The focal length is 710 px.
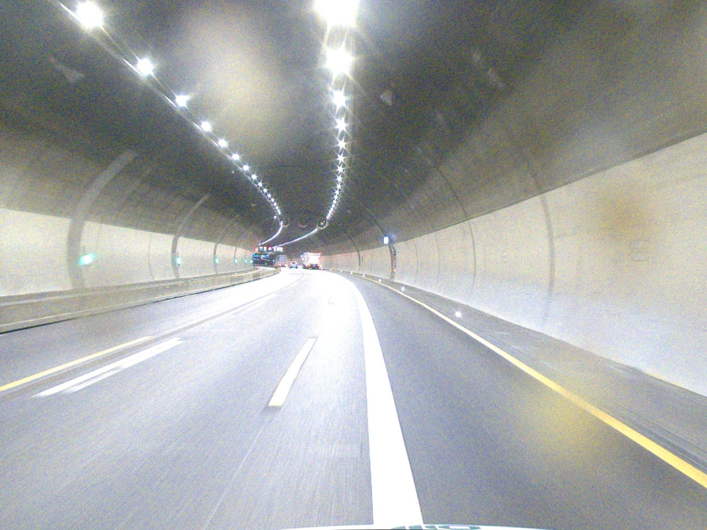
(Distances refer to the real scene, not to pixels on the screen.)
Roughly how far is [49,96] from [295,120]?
13660 millimetres

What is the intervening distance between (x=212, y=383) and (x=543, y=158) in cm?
870

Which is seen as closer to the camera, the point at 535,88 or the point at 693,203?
the point at 693,203

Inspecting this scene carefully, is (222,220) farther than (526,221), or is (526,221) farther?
(222,220)

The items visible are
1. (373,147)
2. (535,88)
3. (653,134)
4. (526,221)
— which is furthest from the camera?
(373,147)

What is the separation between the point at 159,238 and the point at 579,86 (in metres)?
39.8

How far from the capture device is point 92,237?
34.7m

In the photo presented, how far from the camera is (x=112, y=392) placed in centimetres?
848

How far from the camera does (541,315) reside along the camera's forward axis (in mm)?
16327

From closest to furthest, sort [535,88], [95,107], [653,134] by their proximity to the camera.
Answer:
[653,134] < [535,88] < [95,107]

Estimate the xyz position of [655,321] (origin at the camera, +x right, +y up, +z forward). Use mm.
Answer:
(4368, -784, 10122)

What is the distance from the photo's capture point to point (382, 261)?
243 feet

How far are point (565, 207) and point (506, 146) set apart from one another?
2776 millimetres

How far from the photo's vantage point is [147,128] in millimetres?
30871

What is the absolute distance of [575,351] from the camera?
12.1m

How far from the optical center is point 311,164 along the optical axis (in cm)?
4964

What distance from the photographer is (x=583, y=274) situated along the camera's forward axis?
13734 millimetres

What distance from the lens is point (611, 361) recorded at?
10775 millimetres

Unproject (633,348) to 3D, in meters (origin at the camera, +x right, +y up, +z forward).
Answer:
(4.23, -1.20, 10.60)

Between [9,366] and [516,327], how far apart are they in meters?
10.6

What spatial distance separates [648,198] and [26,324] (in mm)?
12622

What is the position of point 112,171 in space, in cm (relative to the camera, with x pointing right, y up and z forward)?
(-1080, 400, 3251)
